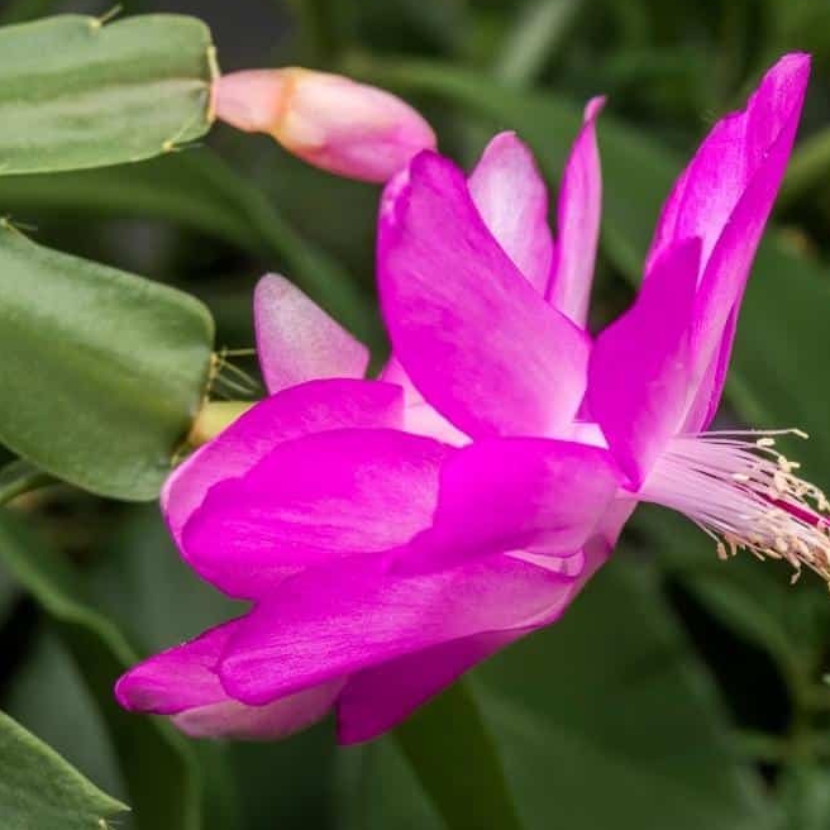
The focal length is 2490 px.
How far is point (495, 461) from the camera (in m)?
0.181
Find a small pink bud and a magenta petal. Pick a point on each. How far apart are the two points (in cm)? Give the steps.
Small pink bud: pixel (324, 120), depth ≈ 22.1 cm
Magenta petal: pixel (731, 214), depth ≈ 18.9 cm
Offset in the image plane ≈ 3.4 cm
Depth offset = 22.1 − 18.9 = 3.2 cm
Straight-line distance = √(offset in the image plane² + depth offset²) = √(3.4² + 3.2²) = 4.7 cm
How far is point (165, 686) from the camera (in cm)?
19.5
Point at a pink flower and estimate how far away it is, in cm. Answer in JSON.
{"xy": [487, 443], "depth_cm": 18.2}
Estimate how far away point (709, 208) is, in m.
0.194
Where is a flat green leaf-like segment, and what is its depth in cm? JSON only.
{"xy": [0, 101], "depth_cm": 22.0}
